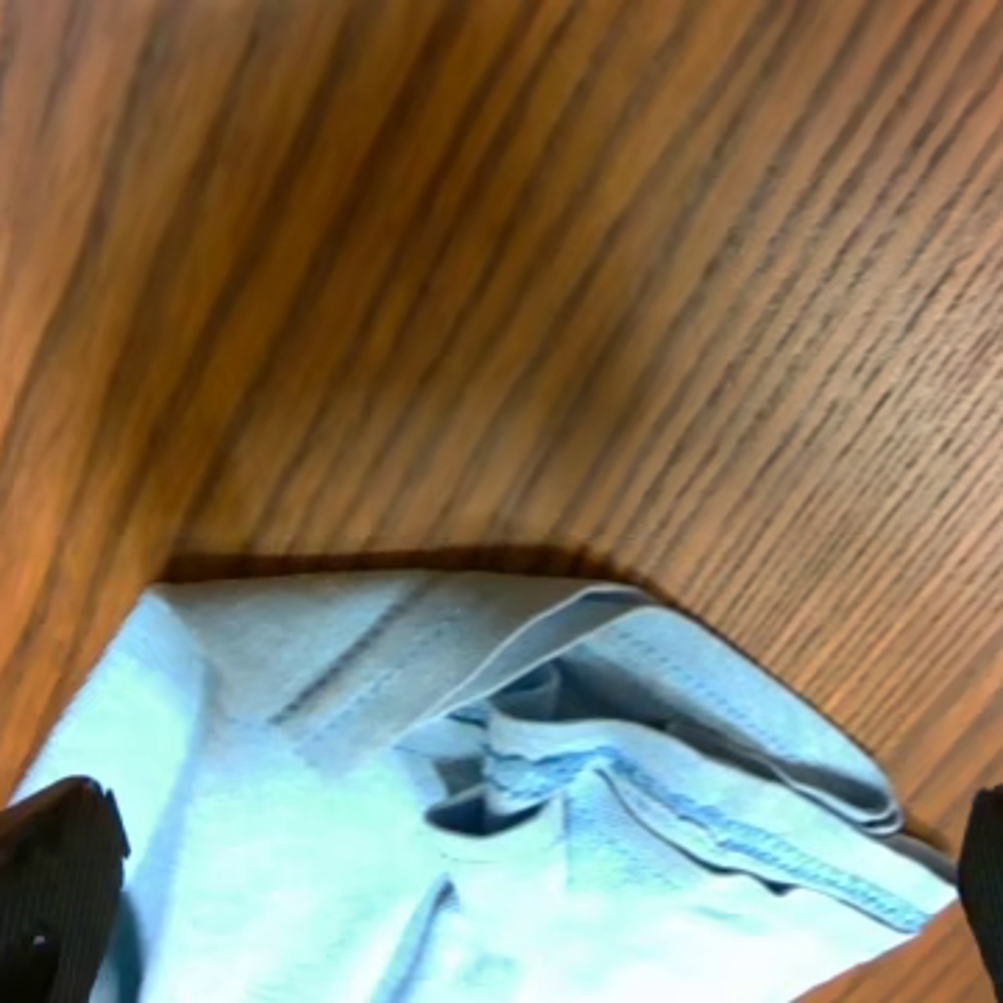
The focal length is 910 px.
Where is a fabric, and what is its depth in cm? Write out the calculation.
Pixel: (483, 795)
Edge pixels: (23, 790), (887, 783)
Span in pixels = √((887 - 23)² + (790 - 783)²) = 864 px
Physical span ≈ 15.6 cm
Distance = focal length × physical span / span in pixels = 910 × 15.6 / 864 = 16.4 cm
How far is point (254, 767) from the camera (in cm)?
15.6
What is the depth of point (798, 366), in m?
0.130
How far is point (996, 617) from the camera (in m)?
0.156
